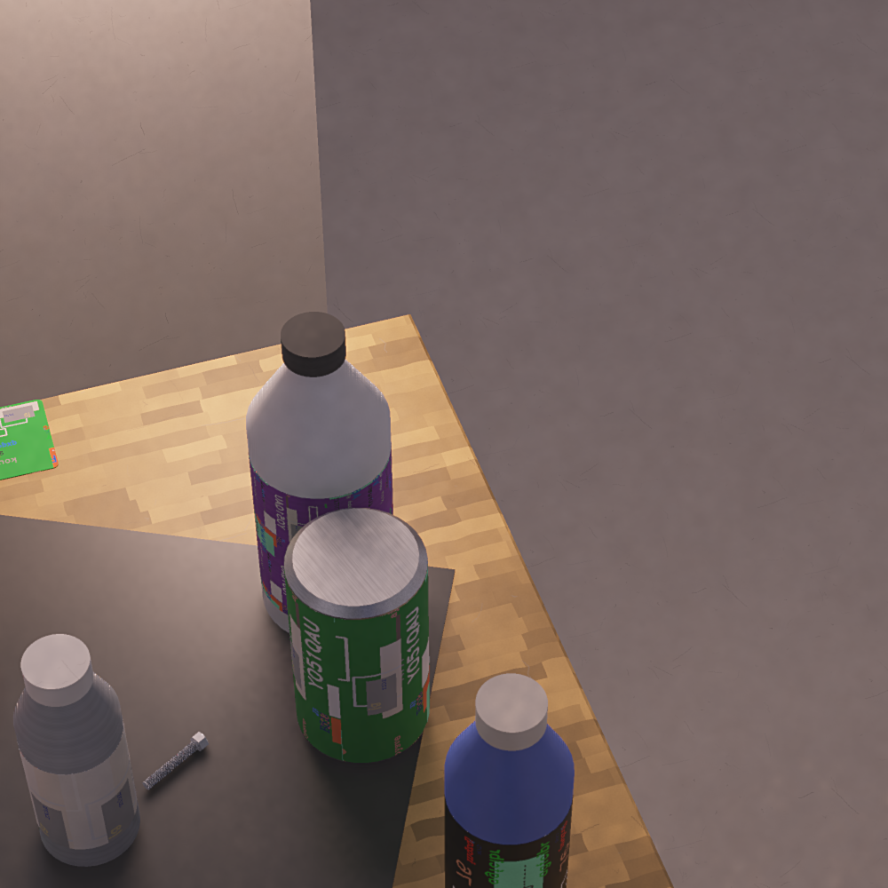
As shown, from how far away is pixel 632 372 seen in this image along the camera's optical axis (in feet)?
8.431

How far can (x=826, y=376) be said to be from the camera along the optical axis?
2.564 metres

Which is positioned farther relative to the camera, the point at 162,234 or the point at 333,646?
the point at 162,234

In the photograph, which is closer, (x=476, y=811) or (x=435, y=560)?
(x=476, y=811)

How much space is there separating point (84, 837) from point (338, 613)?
0.163 m

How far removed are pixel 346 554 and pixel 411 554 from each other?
3.0 centimetres

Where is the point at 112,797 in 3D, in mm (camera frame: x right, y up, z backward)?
(-152, -162, -1028)

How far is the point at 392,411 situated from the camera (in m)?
1.258

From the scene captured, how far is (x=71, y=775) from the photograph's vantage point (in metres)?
1.002

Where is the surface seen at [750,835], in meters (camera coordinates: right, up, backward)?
(0.294, -0.374, -2.150)

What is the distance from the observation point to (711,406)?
2533 millimetres

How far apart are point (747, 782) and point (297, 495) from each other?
4.008 feet

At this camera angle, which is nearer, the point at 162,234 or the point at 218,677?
the point at 218,677

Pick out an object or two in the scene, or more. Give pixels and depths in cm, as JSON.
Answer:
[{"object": "bottle", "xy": [75, 754], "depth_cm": 99.2}]

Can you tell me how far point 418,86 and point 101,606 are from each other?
6.067 ft

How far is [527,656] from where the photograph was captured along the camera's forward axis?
3.747 feet

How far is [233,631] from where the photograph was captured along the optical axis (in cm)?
115.2

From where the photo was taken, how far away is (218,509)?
3.969ft
